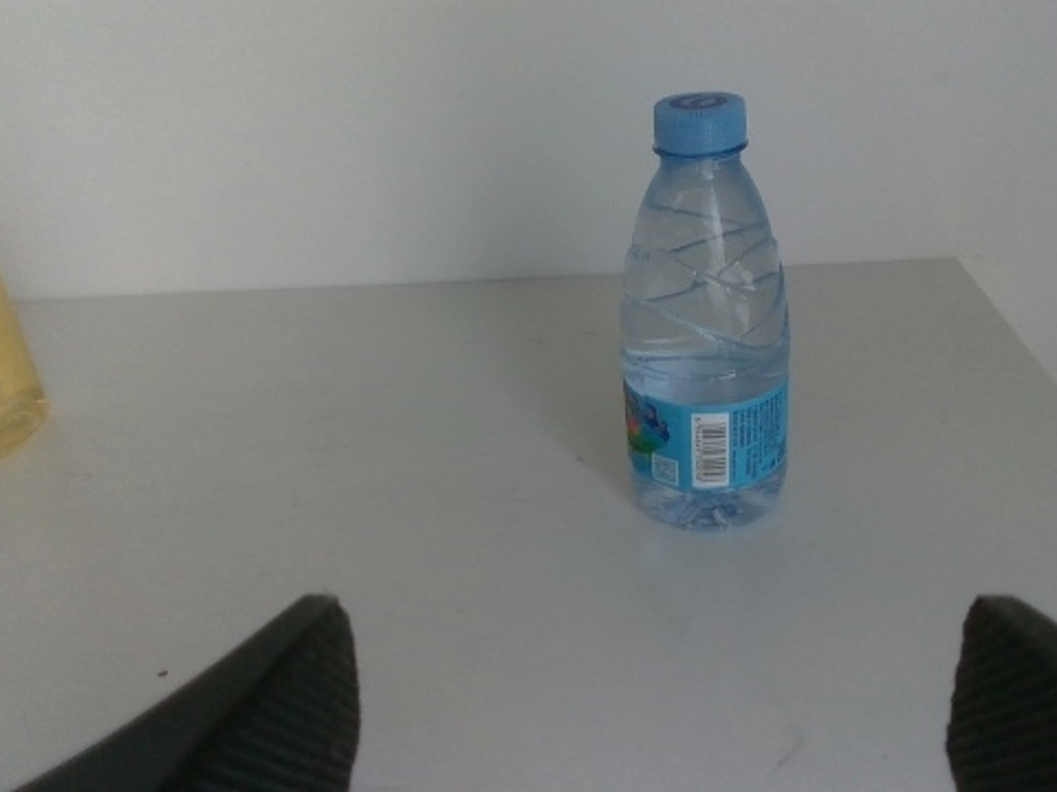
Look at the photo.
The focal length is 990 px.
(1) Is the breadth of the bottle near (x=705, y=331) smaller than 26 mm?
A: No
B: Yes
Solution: A
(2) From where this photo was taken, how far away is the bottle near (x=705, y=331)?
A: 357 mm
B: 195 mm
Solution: A
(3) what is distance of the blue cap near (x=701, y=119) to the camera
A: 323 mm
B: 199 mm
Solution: A
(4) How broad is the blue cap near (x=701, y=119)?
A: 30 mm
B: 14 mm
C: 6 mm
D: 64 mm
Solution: A
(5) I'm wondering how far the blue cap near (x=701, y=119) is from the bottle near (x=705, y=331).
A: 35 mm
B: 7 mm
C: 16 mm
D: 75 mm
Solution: D
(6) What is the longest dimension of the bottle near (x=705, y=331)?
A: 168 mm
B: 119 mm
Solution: A
